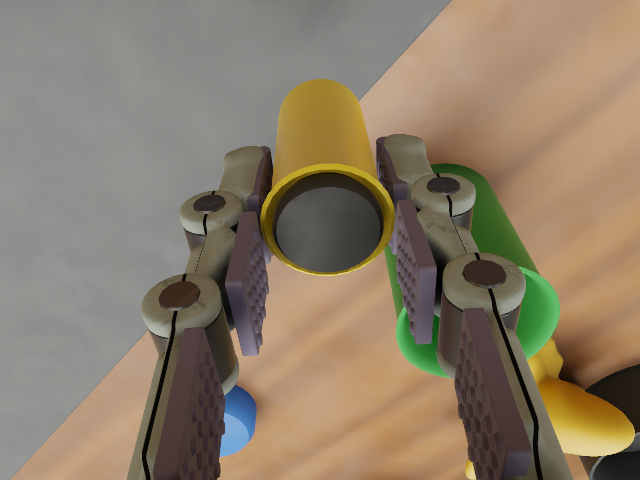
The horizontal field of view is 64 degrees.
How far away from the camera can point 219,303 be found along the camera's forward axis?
0.098m

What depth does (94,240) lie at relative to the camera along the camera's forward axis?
0.969ft

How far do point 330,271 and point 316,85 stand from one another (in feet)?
0.212

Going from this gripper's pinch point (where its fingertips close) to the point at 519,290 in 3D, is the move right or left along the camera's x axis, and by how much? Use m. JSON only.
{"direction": "right", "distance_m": 0.034}

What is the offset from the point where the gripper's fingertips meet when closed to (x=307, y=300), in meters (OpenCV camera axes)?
(-0.010, 0.048, 0.190)

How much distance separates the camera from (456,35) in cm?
23.4

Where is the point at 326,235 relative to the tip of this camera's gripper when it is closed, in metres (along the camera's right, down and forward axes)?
(-0.001, 0.008, -0.021)

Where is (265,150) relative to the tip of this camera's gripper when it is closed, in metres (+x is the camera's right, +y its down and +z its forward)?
(-0.018, -0.017, 0.006)

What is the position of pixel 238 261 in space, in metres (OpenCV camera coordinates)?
(-0.017, 0.004, 0.106)

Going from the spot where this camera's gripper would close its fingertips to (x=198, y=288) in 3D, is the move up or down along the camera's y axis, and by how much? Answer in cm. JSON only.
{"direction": "down", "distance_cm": 1.8}

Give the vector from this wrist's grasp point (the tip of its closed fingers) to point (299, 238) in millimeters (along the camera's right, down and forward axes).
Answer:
(-7, 8, -21)

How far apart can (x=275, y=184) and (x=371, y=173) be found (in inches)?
0.92

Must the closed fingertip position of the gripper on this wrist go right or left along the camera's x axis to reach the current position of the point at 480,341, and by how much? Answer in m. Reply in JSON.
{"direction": "right", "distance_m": 0.024}

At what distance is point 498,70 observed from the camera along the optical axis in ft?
0.800

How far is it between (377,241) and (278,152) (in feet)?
0.126

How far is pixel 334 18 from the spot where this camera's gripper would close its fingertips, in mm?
124

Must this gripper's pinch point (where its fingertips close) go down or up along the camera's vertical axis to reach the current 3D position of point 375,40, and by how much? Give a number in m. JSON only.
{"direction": "up", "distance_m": 0.081}

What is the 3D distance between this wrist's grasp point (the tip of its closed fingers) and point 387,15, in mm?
127

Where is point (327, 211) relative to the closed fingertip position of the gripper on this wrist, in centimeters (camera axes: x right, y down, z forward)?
(0.0, 0.2, -2.5)

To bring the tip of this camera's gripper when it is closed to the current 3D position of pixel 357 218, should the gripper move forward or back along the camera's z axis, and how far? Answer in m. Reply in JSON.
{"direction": "back", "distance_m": 0.023}
